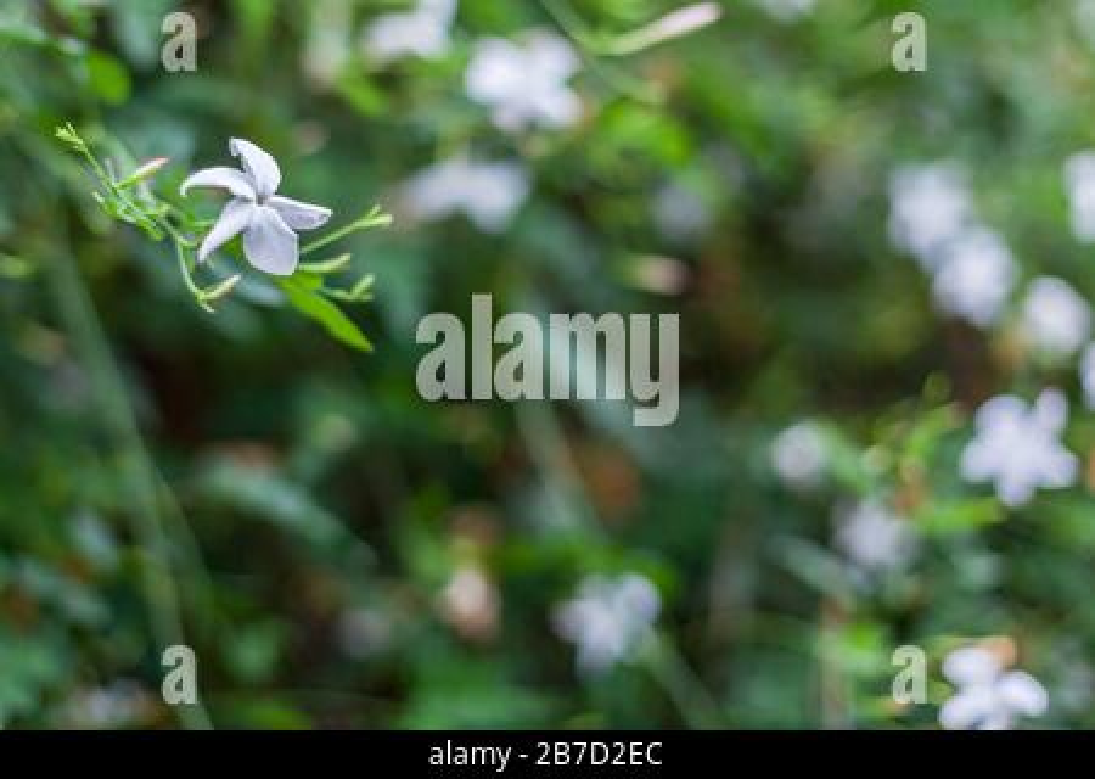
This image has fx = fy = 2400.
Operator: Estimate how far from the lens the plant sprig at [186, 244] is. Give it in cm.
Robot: Roughly 48.1 cm.
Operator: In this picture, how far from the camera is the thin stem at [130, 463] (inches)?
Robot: Roughly 26.3 in.
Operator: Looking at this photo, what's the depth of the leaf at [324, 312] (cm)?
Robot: Roughly 49.0 cm.
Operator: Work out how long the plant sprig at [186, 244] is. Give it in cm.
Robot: Roughly 7.1 cm.
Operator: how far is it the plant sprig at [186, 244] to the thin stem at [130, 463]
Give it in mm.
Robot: Roughly 198 mm.
